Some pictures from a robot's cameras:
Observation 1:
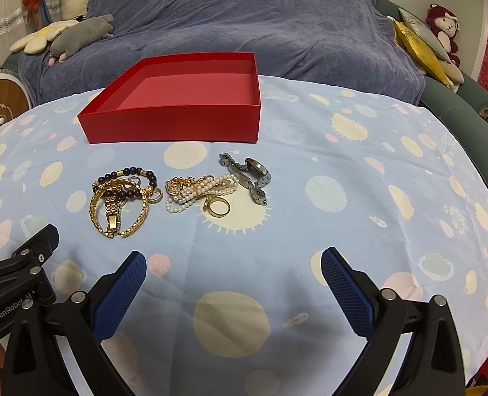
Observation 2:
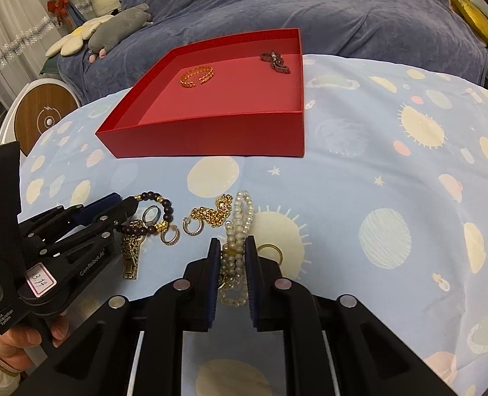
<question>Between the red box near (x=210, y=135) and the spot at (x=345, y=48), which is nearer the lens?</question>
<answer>Of the two, the spot at (x=345, y=48) and the red box near (x=210, y=135), the one nearest the camera is the red box near (x=210, y=135).</answer>
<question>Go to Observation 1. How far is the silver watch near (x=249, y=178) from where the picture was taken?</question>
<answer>The photo places the silver watch near (x=249, y=178) at a depth of 8.3 inches.</answer>
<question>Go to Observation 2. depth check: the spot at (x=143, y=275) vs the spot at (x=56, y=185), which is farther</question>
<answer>Of the spot at (x=143, y=275) and the spot at (x=56, y=185), the more distant from the viewpoint is the spot at (x=56, y=185).</answer>
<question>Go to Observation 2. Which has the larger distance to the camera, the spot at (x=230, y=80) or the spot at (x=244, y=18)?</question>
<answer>Of the pair the spot at (x=230, y=80) and the spot at (x=244, y=18), the one farther out is the spot at (x=244, y=18).</answer>
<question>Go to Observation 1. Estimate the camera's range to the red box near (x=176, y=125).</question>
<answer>The range from the camera to the red box near (x=176, y=125) is 9.0 inches.</answer>
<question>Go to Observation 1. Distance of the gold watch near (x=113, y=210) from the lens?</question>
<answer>In camera coordinates, the gold watch near (x=113, y=210) has a depth of 6.7 inches.</answer>
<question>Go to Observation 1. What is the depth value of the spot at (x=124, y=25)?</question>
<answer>The camera sees the spot at (x=124, y=25) at a depth of 33.9 inches.</answer>
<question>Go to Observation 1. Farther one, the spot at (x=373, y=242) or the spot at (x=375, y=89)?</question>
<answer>Of the spot at (x=373, y=242) and the spot at (x=375, y=89), the one with the larger depth is the spot at (x=375, y=89).</answer>
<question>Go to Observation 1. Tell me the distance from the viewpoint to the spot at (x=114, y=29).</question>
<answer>The spot at (x=114, y=29) appears at a camera distance of 33.9 inches.</answer>
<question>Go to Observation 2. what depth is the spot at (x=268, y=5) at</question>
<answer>From where the picture was taken, the spot at (x=268, y=5) is about 22.1 inches away.</answer>
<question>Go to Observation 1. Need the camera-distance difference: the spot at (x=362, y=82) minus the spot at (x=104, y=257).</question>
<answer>The distance from the camera to the spot at (x=362, y=82) exceeds that to the spot at (x=104, y=257) by 23.5 inches.</answer>
